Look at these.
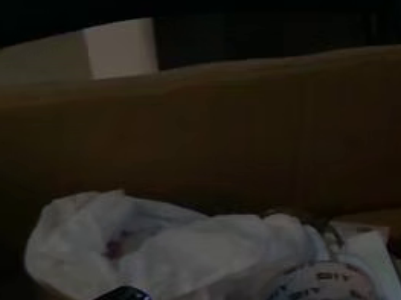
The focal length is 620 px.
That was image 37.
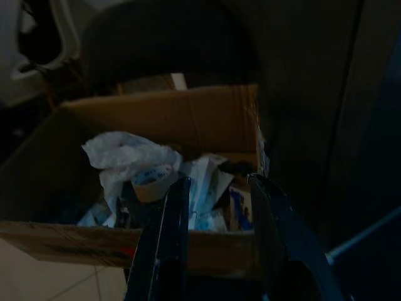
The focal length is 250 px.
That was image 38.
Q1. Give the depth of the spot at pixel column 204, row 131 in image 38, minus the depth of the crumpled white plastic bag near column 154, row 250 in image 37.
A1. 16.2cm

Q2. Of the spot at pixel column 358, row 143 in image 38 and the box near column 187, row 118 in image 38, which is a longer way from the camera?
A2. The box near column 187, row 118 in image 38

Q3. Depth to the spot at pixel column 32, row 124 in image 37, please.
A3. 43.8cm

